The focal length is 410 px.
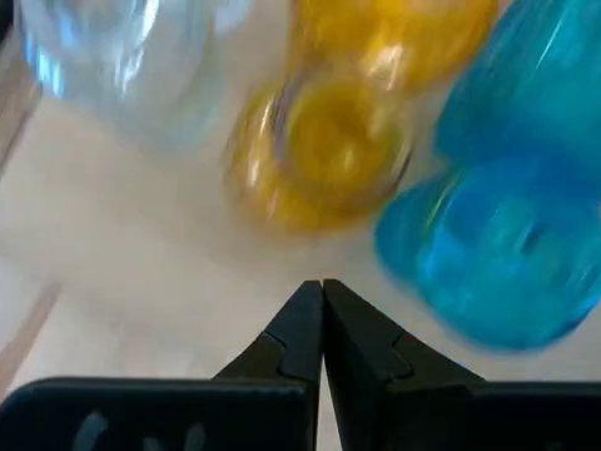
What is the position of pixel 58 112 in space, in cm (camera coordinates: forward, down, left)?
(19.0, -5.4, 11.6)

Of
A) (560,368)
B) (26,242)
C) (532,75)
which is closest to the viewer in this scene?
(532,75)

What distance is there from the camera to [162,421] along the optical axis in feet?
0.112

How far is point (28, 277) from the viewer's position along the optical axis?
0.232 meters

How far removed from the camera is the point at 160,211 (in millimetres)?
198

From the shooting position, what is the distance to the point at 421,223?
5.60 inches

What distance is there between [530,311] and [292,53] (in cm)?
15.6

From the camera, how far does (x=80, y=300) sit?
0.236 metres

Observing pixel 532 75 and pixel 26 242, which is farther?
pixel 26 242

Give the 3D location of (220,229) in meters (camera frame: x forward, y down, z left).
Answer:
(0.202, 0.002, 0.040)

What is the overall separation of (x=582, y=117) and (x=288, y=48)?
133 mm

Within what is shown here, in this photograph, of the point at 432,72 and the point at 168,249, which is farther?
the point at 168,249

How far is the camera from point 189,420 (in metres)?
0.034

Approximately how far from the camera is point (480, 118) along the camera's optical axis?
0.149 meters

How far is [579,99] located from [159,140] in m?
0.168

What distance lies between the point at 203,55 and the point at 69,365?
19.4cm

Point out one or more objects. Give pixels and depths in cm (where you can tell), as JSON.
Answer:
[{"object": "teal vase", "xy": [500, 251], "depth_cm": 12.4}, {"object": "amber", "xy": [322, 149]}]

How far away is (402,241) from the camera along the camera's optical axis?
0.534ft
